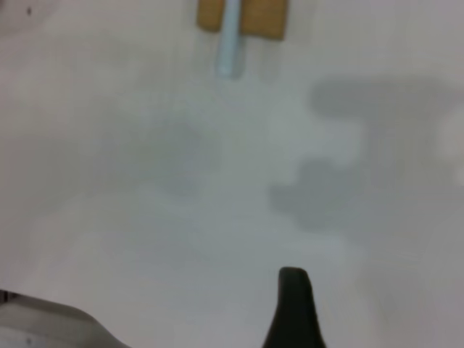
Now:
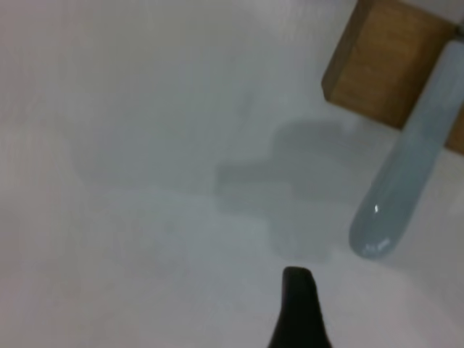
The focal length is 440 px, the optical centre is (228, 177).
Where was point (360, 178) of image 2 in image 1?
[241, 78]
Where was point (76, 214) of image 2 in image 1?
[103, 138]
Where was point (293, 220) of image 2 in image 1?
[215, 110]
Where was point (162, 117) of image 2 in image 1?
[139, 71]
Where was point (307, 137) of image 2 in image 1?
[210, 63]
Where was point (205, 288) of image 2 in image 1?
[179, 164]
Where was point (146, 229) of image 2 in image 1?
[141, 136]
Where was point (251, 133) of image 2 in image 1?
[183, 68]
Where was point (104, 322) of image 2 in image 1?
[126, 204]
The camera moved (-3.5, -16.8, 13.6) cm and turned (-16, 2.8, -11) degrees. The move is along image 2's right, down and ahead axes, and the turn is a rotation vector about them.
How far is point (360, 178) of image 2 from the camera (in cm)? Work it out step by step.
Match in image 1: (241, 78)
Lens distortion: small
With the camera's turn undone = (241, 78) rotated by (16, -2.8, 11) degrees = (253, -60)
Shift in y = -60 - 178 = -238 px
Pixels from centre = -60 - 177 = -237 px
Depth = (focal length * move down - pixels from centre * move ahead) / shift = (440 * (-16.8) - (-237) * 13.6) / (-238) = (-7392 - (-3223.2)) / (-238) = -4168.8 / (-238) = 17.5 cm
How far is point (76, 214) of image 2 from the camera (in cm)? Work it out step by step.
Match in image 1: (103, 138)
Lens distortion: small
With the camera's turn undone = (103, 138) rotated by (16, -2.8, 11) degrees = (92, -22)
Shift in y = -22 - 214 = -236 px
Pixels from centre = -22 - 177 = -199 px
Depth = (focal length * move down - pixels from centre * move ahead) / shift = (440 * (-16.8) - (-199) * 13.6) / (-236) = (-7392 - (-2706.4)) / (-236) = -4685.6 / (-236) = 19.9 cm
